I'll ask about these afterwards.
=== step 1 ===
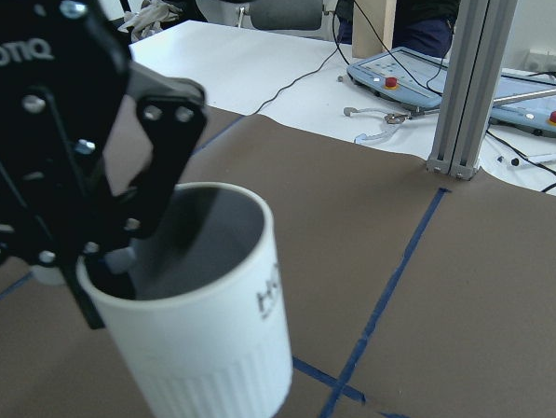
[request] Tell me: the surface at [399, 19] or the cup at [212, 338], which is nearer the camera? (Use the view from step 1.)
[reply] The cup at [212, 338]
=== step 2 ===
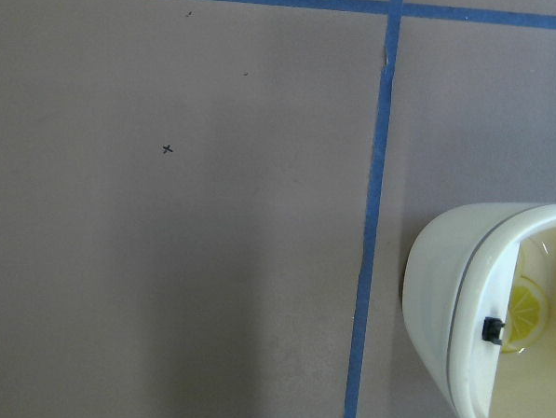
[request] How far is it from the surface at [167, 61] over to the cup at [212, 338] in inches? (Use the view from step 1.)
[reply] Approximately 51.5 in
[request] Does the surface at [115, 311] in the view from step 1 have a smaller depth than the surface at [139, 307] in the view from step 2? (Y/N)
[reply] Y
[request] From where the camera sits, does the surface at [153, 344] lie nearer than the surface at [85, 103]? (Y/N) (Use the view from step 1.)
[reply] N
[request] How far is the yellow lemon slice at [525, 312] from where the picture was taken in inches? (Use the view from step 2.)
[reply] Approximately 13.0 in
